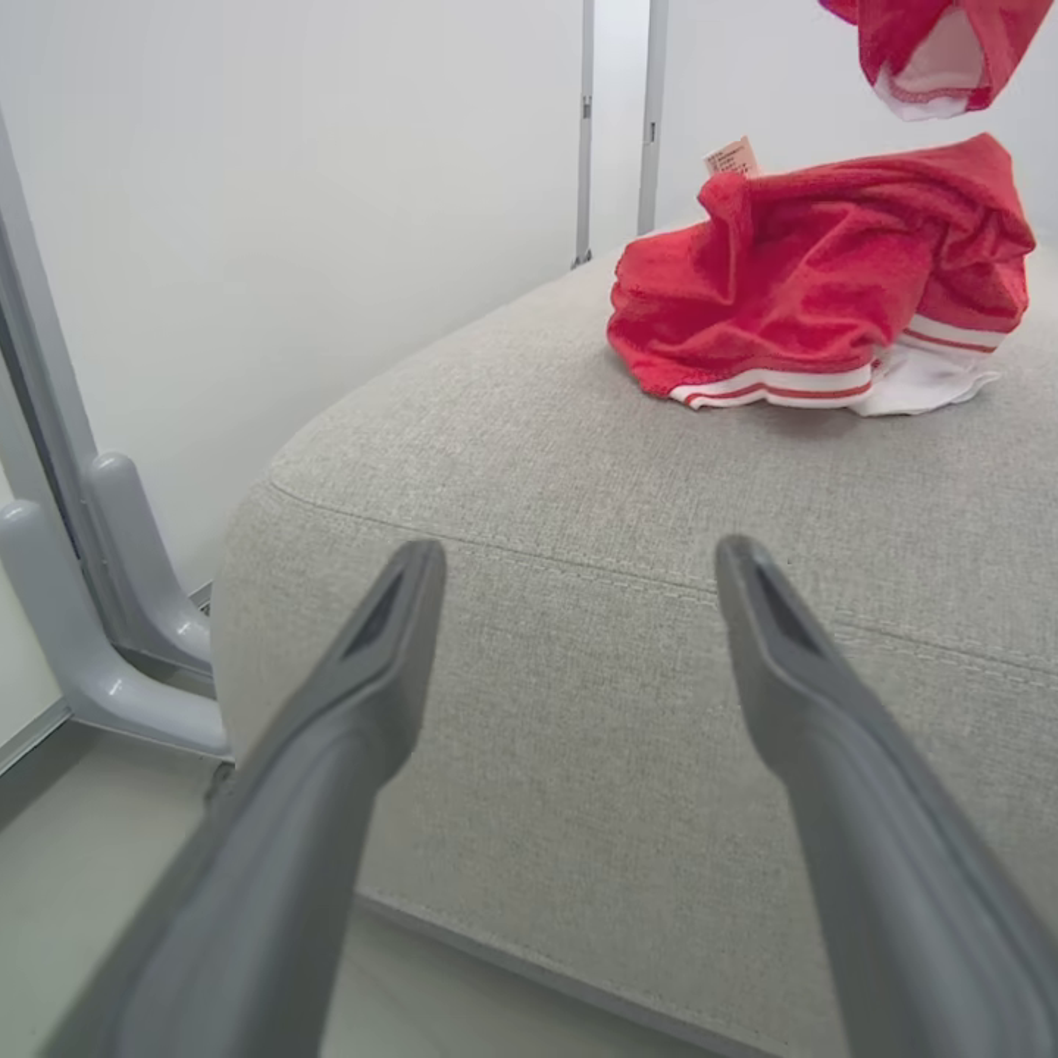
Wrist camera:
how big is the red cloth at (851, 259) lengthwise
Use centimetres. about 18.5 cm
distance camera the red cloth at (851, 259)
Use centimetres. about 30.1 cm
